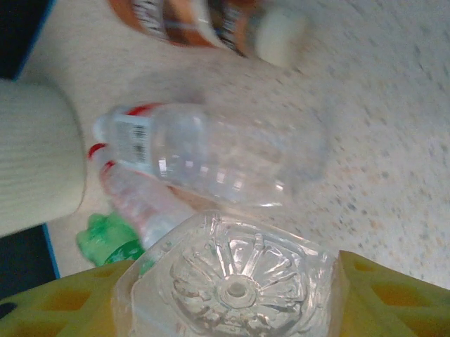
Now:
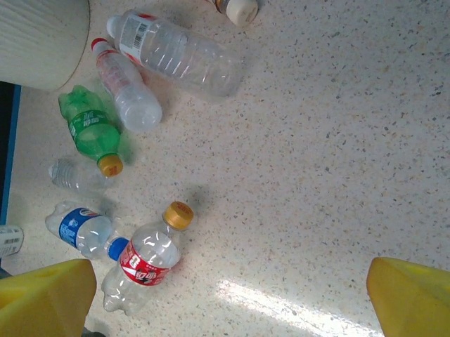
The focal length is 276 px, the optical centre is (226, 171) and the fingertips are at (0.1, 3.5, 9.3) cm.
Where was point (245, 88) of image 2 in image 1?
[339, 159]
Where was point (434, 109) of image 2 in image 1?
out of view
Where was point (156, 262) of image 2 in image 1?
out of view
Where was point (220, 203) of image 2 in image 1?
out of view
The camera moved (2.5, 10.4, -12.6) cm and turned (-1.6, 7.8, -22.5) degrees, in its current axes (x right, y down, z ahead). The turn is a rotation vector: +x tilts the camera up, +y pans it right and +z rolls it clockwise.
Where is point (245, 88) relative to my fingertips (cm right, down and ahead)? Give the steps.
Same point in image 1: (339, 159)
Lens distortion: small
Corrected for the turn = (339, 159) rotated by (1.6, -7.8, 22.5) degrees = (296, 187)
Parallax in y = 187 − 88 = 99 px
Pixels from centre = 187 − 171 = 16 px
Depth = (focal length × move down − pixels from centre × move ahead) / parallax = (276 × 10.4 − 16 × (-12.6)) / 99 = (2870.4 − (-201.6)) / 99 = 3072 / 99 = 31.0 cm
Right of the camera = (x − centre x) × depth / focal length = (245 − 226) × 31.0 / 276 = 2.1 cm
Down from the camera = (y − centre y) × depth / focal length = (88 − 171) × 31.0 / 276 = -9.3 cm
From the fingertips = (right, down, depth) − fingertips = (2.1, -9.3, 31.0) − (0.1, 3.5, 9.3) = (2.0, -12.8, 21.7) cm
Would closing now pinch that exact spot? no
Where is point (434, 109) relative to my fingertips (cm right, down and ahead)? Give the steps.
Same point in image 1: out of view, so can't triangulate
Estimated depth ≈ 21.3 cm
Right of the camera ≈ 16.3 cm
Down from the camera ≈ -4.8 cm
From the fingertips = (right, down, depth) − fingertips = (16.3, -4.8, 21.3) − (0.1, 3.5, 9.3) = (16.2, -8.3, 12.0) cm
Would closing now pinch that exact spot? no
